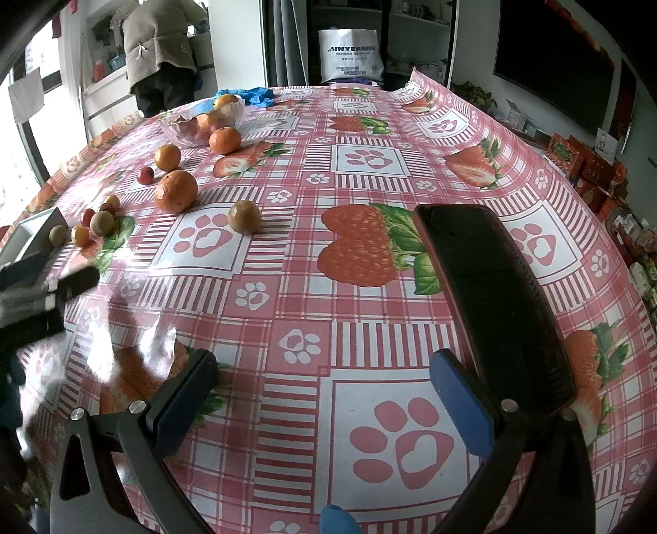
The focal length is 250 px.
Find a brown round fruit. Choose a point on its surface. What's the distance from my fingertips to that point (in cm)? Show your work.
Where the fingertips would meet: pixel (324, 350), depth ≈ 12.9 cm
Brown round fruit: pixel (244, 217), depth ≈ 15.6 cm
Forward = object depth - fingertip depth = 15.6 - 12.9 = 2.7 cm
Right of the fingertips ≈ -5.2 cm
Down from the fingertips ≈ -7.7 cm
Distance = sqrt(forward^2 + right^2 + down^2) = sqrt(2.7^2 + (-5.2)^2 + (-7.7)^2) = 9.7 cm
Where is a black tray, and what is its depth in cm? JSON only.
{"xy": [498, 300], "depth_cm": 12.2}
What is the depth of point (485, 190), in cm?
20.0
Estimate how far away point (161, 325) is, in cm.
12.5
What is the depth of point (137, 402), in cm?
6.2
